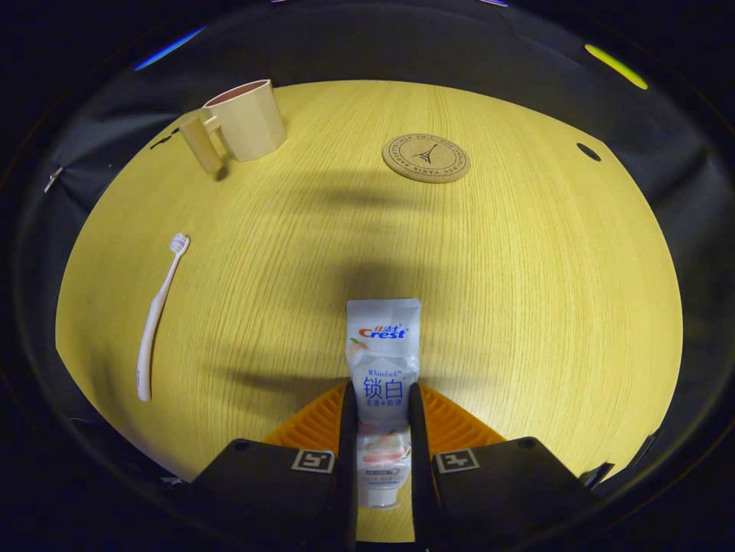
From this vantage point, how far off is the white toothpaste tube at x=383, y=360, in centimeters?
Approx. 13.4 cm
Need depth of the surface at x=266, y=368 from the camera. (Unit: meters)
Approx. 0.152 m
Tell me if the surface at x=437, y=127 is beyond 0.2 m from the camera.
Yep
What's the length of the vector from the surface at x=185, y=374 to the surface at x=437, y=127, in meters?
Approx. 0.410 m
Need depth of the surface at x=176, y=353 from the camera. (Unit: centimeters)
Approx. 15.4 cm
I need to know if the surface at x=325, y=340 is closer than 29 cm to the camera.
Yep
